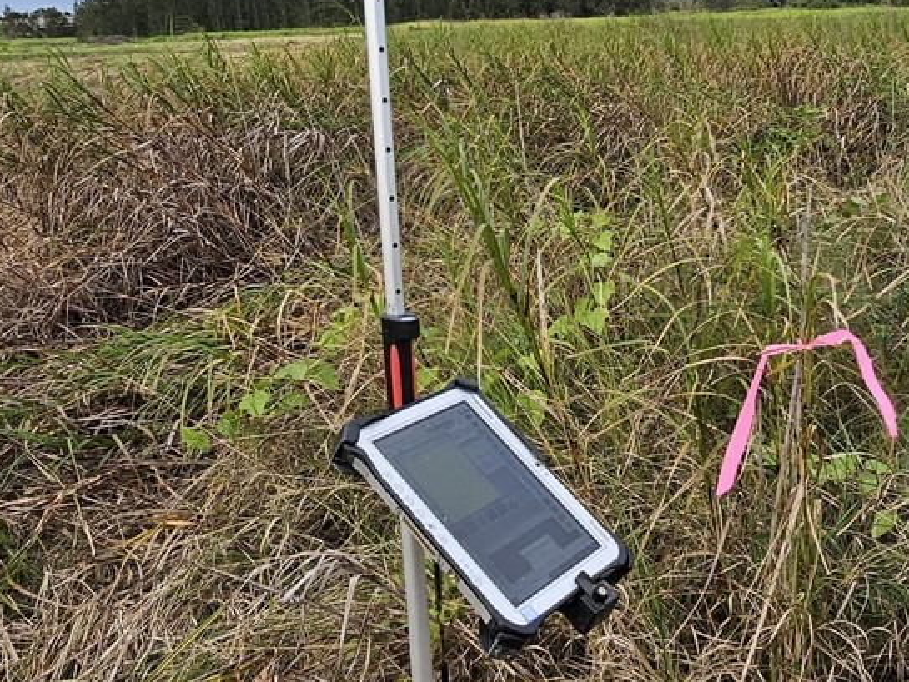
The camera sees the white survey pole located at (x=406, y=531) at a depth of 4.4 ft.
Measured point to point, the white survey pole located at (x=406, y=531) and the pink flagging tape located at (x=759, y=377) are 1.8 ft apart.
